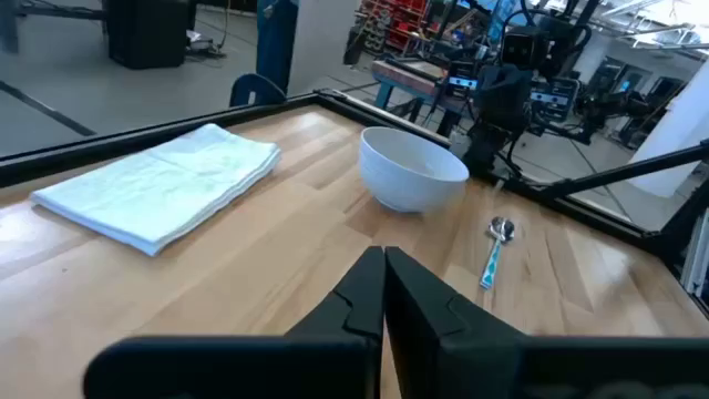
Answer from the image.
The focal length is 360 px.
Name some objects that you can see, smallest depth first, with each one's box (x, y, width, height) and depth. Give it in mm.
white folded towel: [31, 124, 249, 132], 327 mm
white bowl: [360, 127, 109, 85], 410 mm
spoon with teal handle: [480, 216, 34, 73], 513 mm
blue chair: [229, 73, 57, 35], 647 mm
black speaker box: [105, 0, 83, 69], 2985 mm

